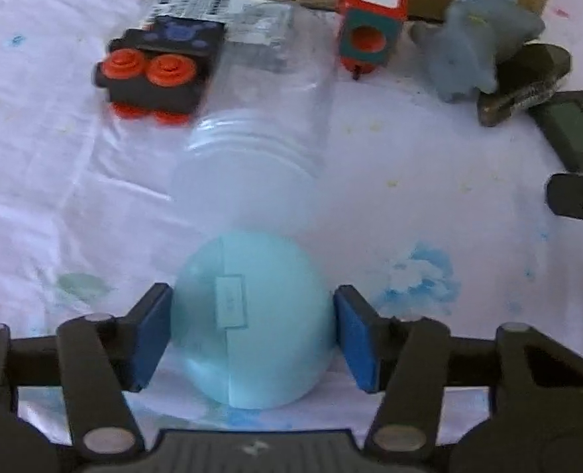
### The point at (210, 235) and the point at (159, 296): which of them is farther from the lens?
The point at (210, 235).

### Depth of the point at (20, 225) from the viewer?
17 cm.

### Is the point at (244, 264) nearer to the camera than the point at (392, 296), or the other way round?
The point at (244, 264).

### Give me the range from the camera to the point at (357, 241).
19 cm.

